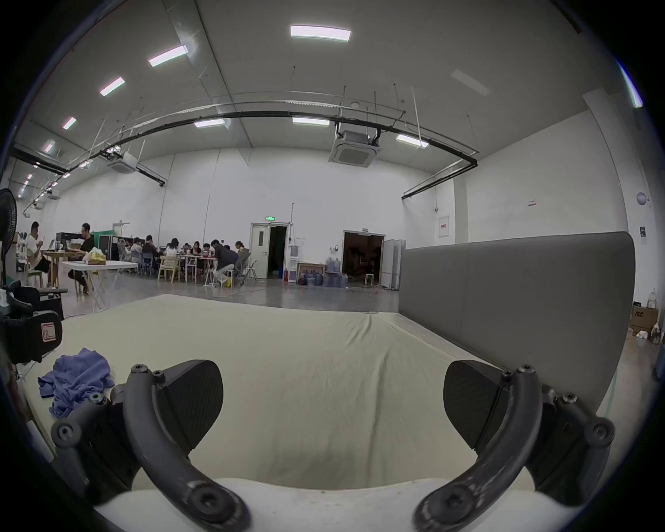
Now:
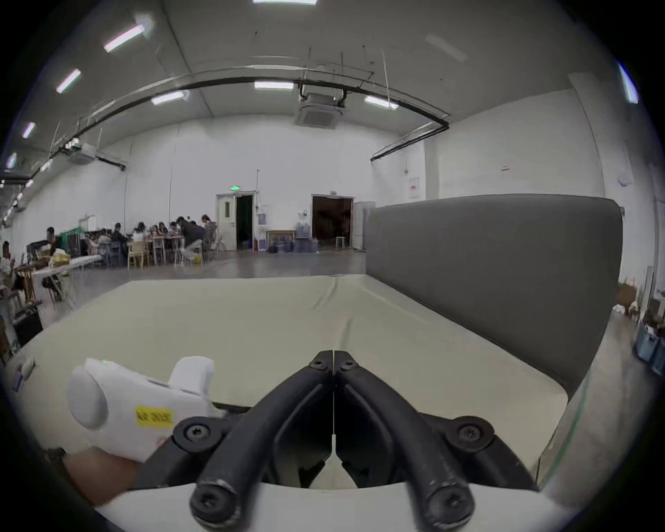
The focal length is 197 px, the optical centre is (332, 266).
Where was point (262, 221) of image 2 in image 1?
[294, 253]
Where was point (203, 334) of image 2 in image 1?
[243, 355]
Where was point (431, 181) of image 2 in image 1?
[461, 220]
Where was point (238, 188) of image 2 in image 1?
[273, 219]
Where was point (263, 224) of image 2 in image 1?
[295, 256]
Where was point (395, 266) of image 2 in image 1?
[428, 306]
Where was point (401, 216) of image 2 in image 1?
[436, 258]
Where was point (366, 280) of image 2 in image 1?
[398, 318]
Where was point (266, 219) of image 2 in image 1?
[298, 251]
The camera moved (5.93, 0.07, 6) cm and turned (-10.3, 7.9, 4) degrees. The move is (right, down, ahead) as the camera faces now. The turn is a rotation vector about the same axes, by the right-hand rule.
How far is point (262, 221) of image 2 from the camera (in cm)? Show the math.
Match in image 1: (294, 253)
Lens distortion: small
Corrected for the turn = (294, 253) rotated by (10.3, -7.9, -4) degrees = (261, 219)
Disparity in y = 219 - 221 = -2 px, too small to triangulate
Depth by eye: about 655.6 cm
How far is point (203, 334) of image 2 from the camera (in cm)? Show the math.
Match in image 1: (243, 355)
Lens distortion: too large to triangulate
Depth by eye: about 57.5 cm
